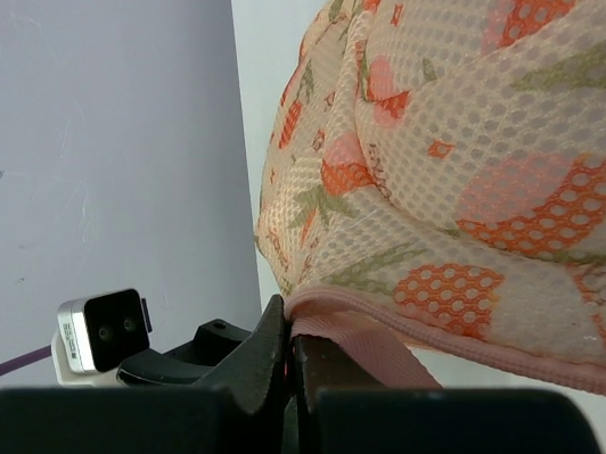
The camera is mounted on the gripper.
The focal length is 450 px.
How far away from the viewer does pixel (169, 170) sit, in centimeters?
Somewhere near 43.2 centimeters.
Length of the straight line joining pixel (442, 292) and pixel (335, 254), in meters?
Approximately 0.030 meters.
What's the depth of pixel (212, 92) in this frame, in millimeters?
Roughly 427 millimeters from the viewpoint.
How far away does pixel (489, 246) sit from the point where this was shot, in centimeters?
9.5 centimeters.
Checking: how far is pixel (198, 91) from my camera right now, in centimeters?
That's 42.0 centimeters.
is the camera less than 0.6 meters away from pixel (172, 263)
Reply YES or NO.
YES
